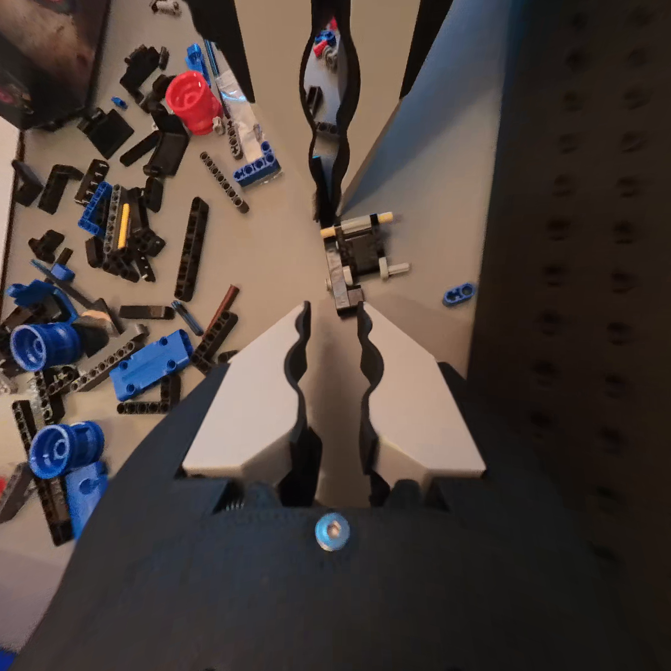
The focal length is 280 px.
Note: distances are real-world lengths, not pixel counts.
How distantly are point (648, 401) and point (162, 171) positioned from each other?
302 millimetres

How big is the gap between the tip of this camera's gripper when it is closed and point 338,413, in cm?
5.8

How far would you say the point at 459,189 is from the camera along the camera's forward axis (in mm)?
158

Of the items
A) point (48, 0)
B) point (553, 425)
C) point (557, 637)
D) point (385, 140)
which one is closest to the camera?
point (557, 637)

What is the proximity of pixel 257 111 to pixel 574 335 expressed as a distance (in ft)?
0.525

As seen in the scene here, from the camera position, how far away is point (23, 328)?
179 mm

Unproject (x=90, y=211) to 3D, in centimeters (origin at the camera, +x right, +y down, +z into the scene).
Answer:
(-18.1, -9.2, 20.9)

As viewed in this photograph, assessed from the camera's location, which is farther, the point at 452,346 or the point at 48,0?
the point at 48,0

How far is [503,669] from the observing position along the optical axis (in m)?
0.036

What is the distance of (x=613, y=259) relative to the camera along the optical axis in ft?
0.388

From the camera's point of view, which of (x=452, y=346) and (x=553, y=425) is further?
(x=452, y=346)

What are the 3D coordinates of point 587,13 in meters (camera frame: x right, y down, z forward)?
(0.122, -0.157, 0.137)

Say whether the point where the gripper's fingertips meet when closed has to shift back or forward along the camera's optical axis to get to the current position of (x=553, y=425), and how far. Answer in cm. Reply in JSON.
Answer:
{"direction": "back", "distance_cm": 3.7}

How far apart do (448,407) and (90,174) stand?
29.7 cm

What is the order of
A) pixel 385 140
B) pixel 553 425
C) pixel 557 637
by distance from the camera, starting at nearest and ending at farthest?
1. pixel 557 637
2. pixel 553 425
3. pixel 385 140

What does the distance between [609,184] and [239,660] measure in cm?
19.2

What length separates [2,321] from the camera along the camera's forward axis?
0.728 ft

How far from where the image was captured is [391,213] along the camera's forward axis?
0.153 metres

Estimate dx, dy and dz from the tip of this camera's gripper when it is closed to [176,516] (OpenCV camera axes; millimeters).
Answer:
(-31, 51, -97)

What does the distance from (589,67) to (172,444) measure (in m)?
0.230

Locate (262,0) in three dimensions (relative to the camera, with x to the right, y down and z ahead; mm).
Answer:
(-23, -106, 89)

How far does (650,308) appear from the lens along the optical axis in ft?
0.370

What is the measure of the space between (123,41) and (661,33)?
370 mm

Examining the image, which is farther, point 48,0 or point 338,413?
point 48,0

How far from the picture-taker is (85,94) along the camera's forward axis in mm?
232

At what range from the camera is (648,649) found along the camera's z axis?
0.319ft

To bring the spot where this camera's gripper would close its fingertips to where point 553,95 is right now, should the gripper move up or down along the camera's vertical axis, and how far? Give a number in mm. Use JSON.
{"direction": "up", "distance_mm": 99}
